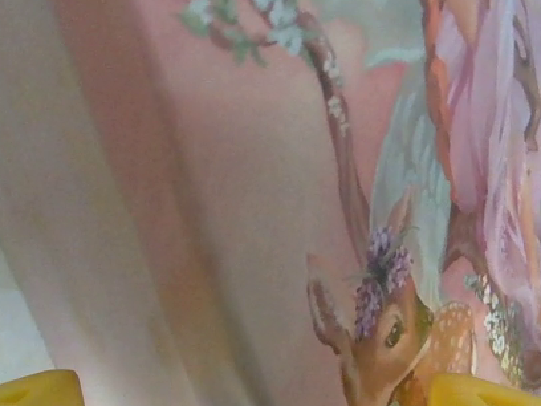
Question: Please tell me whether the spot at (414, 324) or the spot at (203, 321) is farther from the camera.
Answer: spot at (414, 324)

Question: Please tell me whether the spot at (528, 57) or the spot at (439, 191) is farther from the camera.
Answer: spot at (528, 57)

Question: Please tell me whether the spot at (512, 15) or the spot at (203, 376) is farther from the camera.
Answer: spot at (512, 15)

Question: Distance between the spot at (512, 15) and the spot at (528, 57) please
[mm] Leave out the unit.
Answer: 13

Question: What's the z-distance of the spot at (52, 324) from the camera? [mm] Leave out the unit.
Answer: 119

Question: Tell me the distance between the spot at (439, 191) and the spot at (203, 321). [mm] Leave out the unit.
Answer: 50

